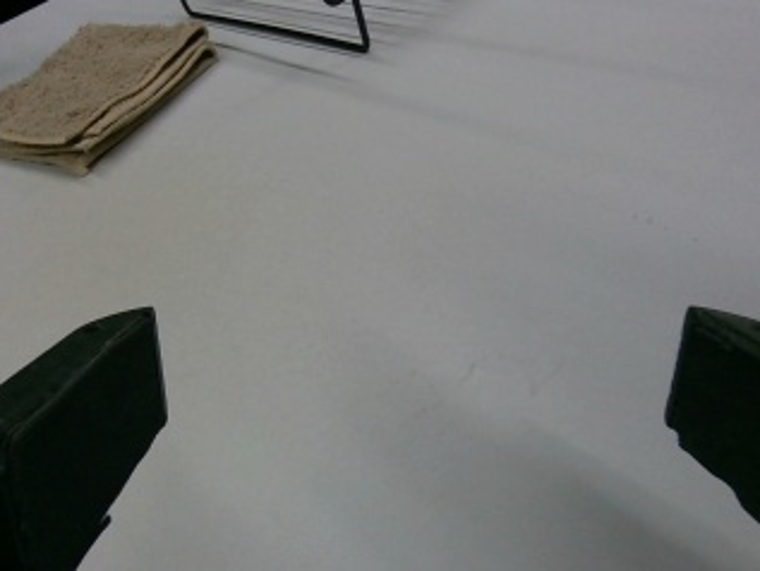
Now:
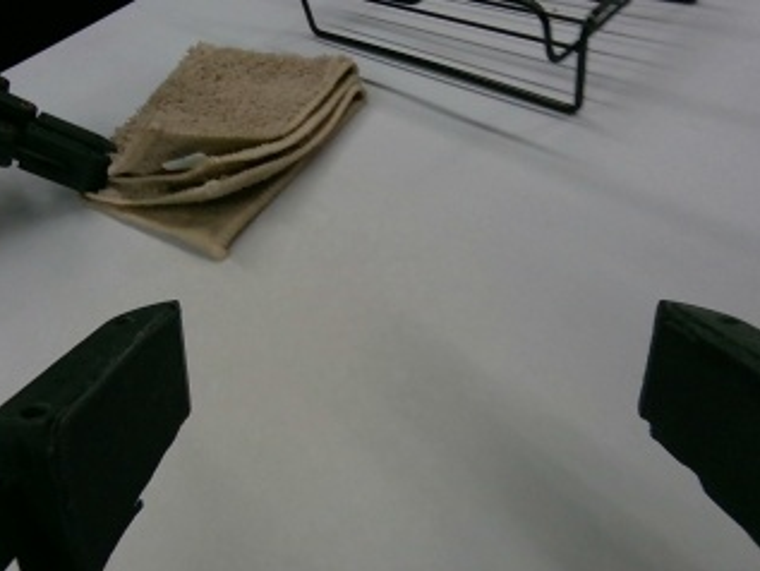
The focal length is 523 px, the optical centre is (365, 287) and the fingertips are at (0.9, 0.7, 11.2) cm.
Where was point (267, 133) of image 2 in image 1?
[129, 81]
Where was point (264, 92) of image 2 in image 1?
[134, 53]
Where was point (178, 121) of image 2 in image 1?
[60, 78]
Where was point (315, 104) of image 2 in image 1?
[168, 58]
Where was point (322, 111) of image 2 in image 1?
[175, 64]
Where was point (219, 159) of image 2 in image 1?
[88, 105]
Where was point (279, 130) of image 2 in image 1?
[139, 79]
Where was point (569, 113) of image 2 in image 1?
[362, 52]
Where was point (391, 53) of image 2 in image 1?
[242, 23]
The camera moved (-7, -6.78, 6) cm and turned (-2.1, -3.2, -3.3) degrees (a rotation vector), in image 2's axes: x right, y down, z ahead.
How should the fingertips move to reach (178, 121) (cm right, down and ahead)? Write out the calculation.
Same point in image 1: (60, 78)
Lens distortion: small
Corrected for the turn = (60, 78) rotated by (2.1, 3.2, 3.3) degrees = (106, 46)
Parallax in y = 46 − 121 = -75 px
Pixels from centre = 46 − 287 = -241 px
Depth = (focal length × move down − pixels from centre × move ahead) ÷ parallax = (523 × (-6.78) − (-241) × 6) ÷ (-75) = (-3545.94 − (-1446)) ÷ (-75) = -2099.94 ÷ (-75) = 28.0 cm
Right of the camera = (x − centre x) × depth ÷ focal length = (178 − 365) × 28.0 ÷ 523 = -10.0 cm
Down from the camera = (y − centre y) × depth ÷ focal length = (121 − 287) × 28.0 ÷ 523 = -8.9 cm
Offset = (right, down, depth) − fingertips = (-10.0, -8.9, 28.0) − (0.9, 0.7, 11.2) = (-10.9, -9.6, 16.8) cm
Between the fingers? no
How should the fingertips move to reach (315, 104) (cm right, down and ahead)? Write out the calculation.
Same point in image 1: (168, 58)
Lens distortion: small
Corrected for the turn = (168, 58) rotated by (2.1, 3.2, 3.3) degrees = (212, 29)
Parallax in x = 212 − 315 = -103 px
Pixels from centre = 212 − 365 = -153 px
Depth = (focal length × move right − pixels from centre × move ahead) ÷ parallax = (523 × (-7) − (-153) × 6) ÷ (-103) = (-3661 − (-918)) ÷ (-103) = -2743 ÷ (-103) = 26.6 cm
Right of the camera = (x − centre x) × depth ÷ focal length = (315 − 365) × 26.6 ÷ 523 = -2.5 cm
Down from the camera = (y − centre y) × depth ÷ focal length = (104 − 287) × 26.6 ÷ 523 = -9.3 cm
Offset = (right, down, depth) − fingertips = (-2.5, -9.3, 26.6) − (0.9, 0.7, 11.2) = (-3.4, -10.0, 15.4) cm
Between the fingers? no
